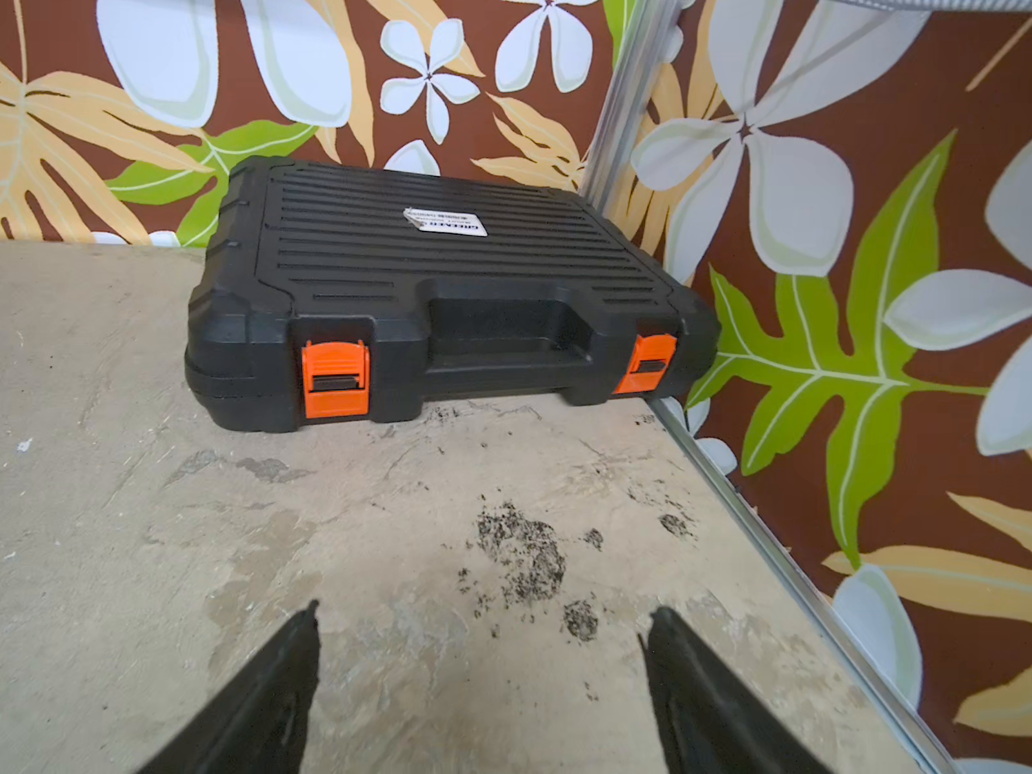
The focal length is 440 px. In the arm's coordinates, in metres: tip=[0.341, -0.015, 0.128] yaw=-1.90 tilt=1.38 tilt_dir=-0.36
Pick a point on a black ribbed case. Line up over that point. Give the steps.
Black ribbed case: at (435, 288)
Going straight down, the gripper lands: below the image
Offset right in the image ≈ -0.027 m
Offset up in the image ≈ 0.217 m
Image right, in the arm's axes = (cos(yaw), sin(yaw)) = (cos(-1.90), sin(-1.90)) = (-0.323, -0.946)
Image up, in the arm's axes = (-sin(yaw), cos(yaw)) = (0.946, -0.323)
Move = offset right × image right + offset up × image up = -0.027 × (-0.323, -0.946) + 0.217 × (0.946, -0.323) = (0.214, -0.045) m
New position = tip + move = (0.341, -0.015) + (0.214, -0.045) = (0.555, -0.060) m
Length of the move = √(0.214² + (-0.045)²) = 0.219 m
Already lined up (within 0.02 m)? 0.219 ≥ 0.02, so no
